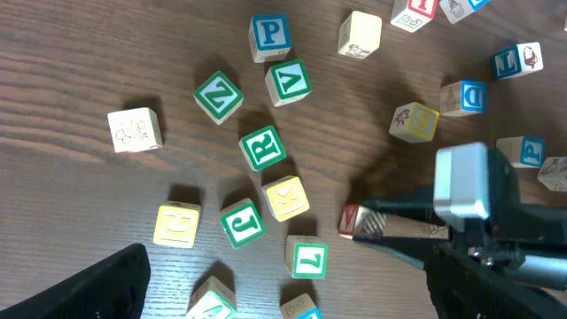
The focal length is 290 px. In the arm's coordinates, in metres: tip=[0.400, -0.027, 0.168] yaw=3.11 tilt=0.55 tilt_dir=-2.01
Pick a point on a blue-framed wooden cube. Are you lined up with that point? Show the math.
Blue-framed wooden cube: pixel (463, 94)
Spot straight below the gripper: (242, 209)
Gap right in the picture ≈ 0.217 m
Gap up in the picture ≈ 0.110 m
Picture right, in the arm's axes = (cos(yaw), sin(yaw)) = (cos(3.11), sin(3.11)) = (-1.000, 0.032)
Picture up, in the arm's axes = (-sin(yaw), cos(yaw)) = (-0.032, -1.000)
Move = gap right × picture right + gap up × picture up = 0.217 × (-1.000, 0.032) + 0.110 × (-0.032, -1.000) = (-0.221, -0.103) m
New position = tip + move = (0.400, -0.027) + (-0.221, -0.103) = (0.179, -0.130) m
Length of the move = √((-0.221)² + (-0.103)²) = 0.244 m
Lined up (within 0.02 m)? 0.244 ≥ 0.02, so no
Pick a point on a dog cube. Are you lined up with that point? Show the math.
Dog cube: pixel (178, 213)
Spot straight below the gripper: (242, 209)
Gap right in the picture ≈ -0.050 m
Gap up in the picture ≈ -0.003 m
Picture right, in the arm's axes = (cos(yaw), sin(yaw)) = (cos(3.11), sin(3.11)) = (-1.000, 0.032)
Picture up, in the arm's axes = (-sin(yaw), cos(yaw)) = (-0.032, -1.000)
Move = gap right × picture right + gap up × picture up = -0.050 × (-1.000, 0.032) + (-0.003) × (-0.032, -1.000) = (0.050, 0.001) m
New position = tip + move = (0.400, -0.027) + (0.050, 0.001) = (0.450, -0.026) m
Length of the move = √(0.050² + 0.001²) = 0.050 m
Lined up (within 0.02 m)? 0.050 ≥ 0.02, so no
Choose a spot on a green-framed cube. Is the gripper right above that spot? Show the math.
Green-framed cube: pixel (219, 97)
Spot straight below the gripper: (242, 209)
Gap right in the picture ≈ -0.020 m
Gap up in the picture ≈ 0.090 m
Picture right, in the arm's axes = (cos(yaw), sin(yaw)) = (cos(3.11), sin(3.11)) = (-1.000, 0.032)
Picture up, in the arm's axes = (-sin(yaw), cos(yaw)) = (-0.032, -1.000)
Move = gap right × picture right + gap up × picture up = -0.020 × (-1.000, 0.032) + 0.090 × (-0.032, -1.000) = (0.017, -0.091) m
New position = tip + move = (0.400, -0.027) + (0.017, -0.091) = (0.417, -0.118) m
Length of the move = √(0.017² + (-0.091)²) = 0.093 m
Lined up (within 0.02 m)? 0.093 ≥ 0.02, so no
